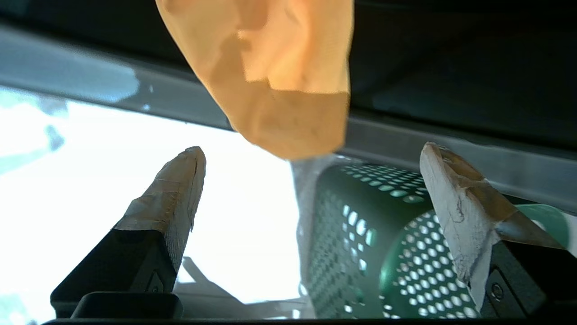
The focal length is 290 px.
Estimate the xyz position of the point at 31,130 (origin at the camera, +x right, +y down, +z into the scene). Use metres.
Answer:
(-0.406, -0.049, 0.462)

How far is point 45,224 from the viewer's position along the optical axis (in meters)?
0.495

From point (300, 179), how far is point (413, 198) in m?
0.285

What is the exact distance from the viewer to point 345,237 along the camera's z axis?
424mm

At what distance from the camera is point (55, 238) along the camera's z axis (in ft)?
1.652

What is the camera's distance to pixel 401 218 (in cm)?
30.6

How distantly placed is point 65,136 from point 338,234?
469 mm

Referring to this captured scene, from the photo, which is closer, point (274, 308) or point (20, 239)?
point (20, 239)

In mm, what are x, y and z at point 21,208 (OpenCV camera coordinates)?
(-439, 77, 482)

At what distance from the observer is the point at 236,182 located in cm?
55.9

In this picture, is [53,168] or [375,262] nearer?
[375,262]

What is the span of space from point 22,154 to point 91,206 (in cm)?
12.9

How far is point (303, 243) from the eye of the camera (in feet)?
2.034

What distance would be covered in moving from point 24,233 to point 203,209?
29.4 cm

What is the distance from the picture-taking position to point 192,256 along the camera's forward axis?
57.0 centimetres

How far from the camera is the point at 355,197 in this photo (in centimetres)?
41.6

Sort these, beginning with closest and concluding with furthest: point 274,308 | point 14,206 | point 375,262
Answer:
point 375,262 → point 14,206 → point 274,308
